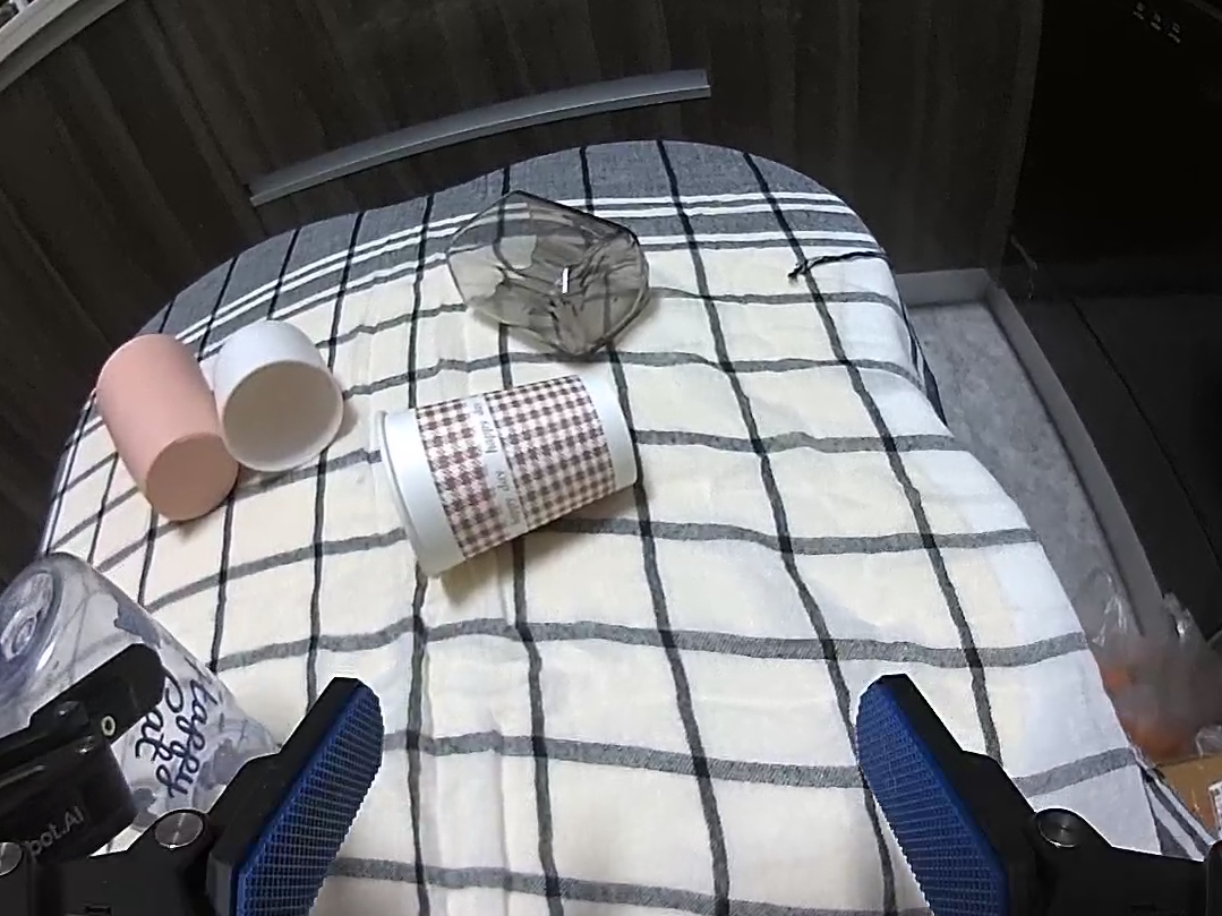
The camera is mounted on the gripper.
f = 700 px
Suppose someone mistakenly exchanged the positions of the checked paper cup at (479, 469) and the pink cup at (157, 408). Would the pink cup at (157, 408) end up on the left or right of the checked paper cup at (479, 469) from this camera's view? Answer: right
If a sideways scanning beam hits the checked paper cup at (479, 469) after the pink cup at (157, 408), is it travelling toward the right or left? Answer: right
